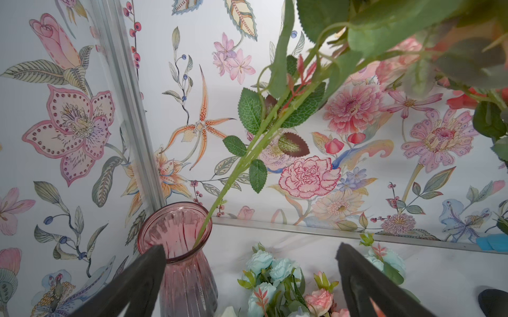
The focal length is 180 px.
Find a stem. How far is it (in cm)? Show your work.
Location: (110, 145)
Edges: (106, 143), (128, 161)
Span in pixels = sqrt((128 - 106)^2 + (161 - 143)^2) = 28 px
Actual span: about 6.4 cm
Distance from the camera = focal length * actual span / span in pixels = 180 * 6.4 / 28 = 41.1 cm
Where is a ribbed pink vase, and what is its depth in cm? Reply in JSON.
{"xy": [187, 294], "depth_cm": 28.6}
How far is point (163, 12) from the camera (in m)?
0.35
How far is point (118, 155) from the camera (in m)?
0.41
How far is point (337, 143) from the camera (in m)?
0.43
